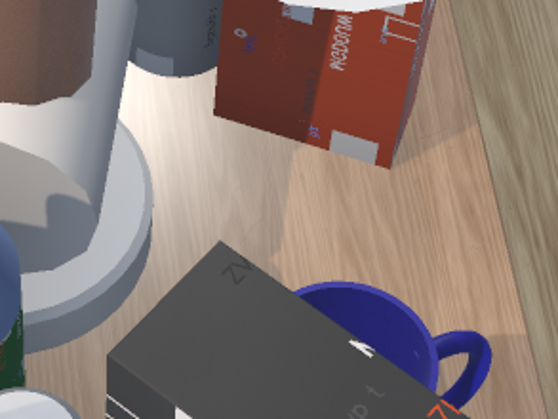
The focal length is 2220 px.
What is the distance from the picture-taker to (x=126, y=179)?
1044 mm

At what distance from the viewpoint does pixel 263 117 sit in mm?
1098

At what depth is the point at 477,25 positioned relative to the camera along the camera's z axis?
234.1cm

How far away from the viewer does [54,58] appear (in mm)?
895

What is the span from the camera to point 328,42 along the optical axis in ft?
3.394

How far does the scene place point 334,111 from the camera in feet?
3.529

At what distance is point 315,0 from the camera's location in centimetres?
78.6

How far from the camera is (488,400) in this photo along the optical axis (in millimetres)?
1033
